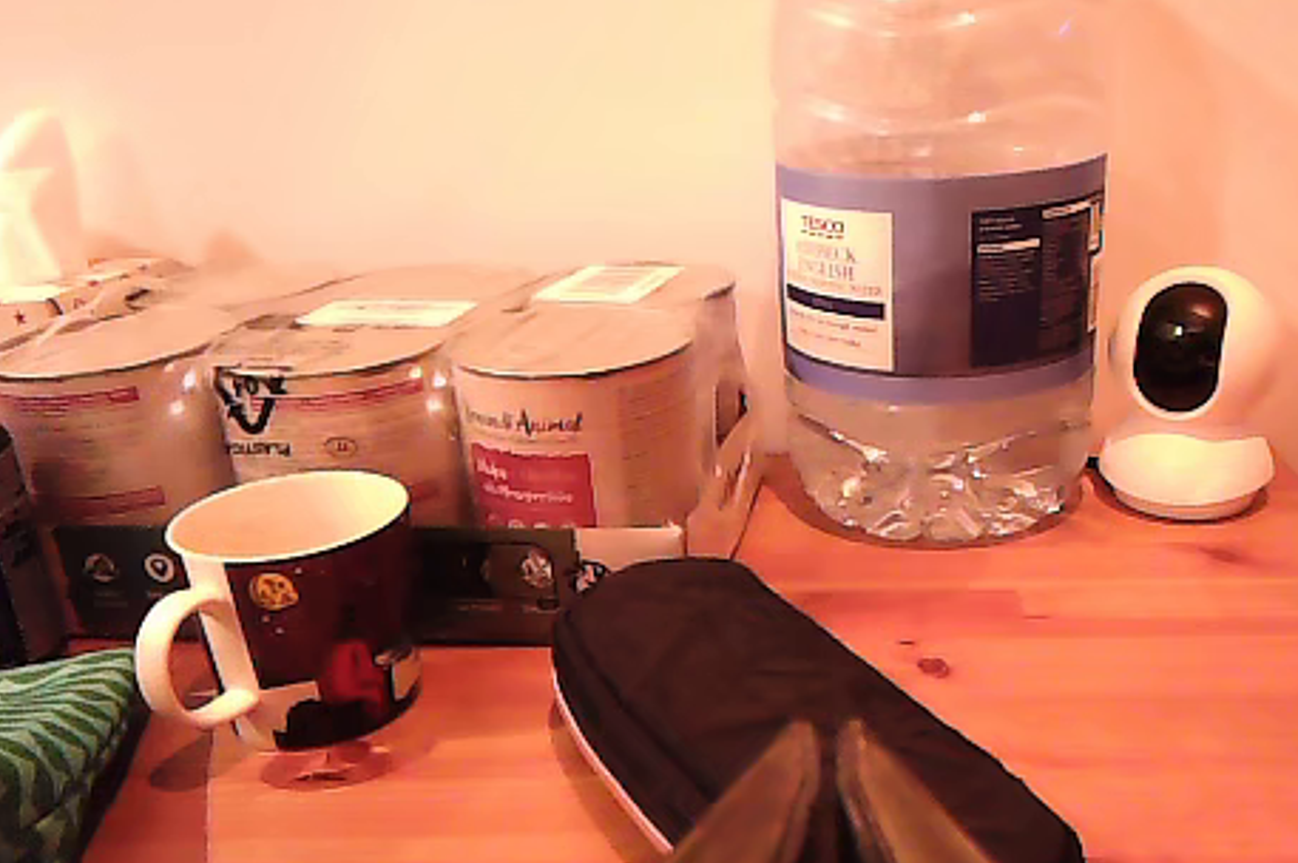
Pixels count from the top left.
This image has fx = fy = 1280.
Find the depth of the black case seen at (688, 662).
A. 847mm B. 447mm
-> B
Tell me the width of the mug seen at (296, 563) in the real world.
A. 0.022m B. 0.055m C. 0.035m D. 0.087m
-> D
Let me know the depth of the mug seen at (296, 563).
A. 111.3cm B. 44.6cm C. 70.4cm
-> B
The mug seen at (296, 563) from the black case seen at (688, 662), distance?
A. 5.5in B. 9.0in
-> A
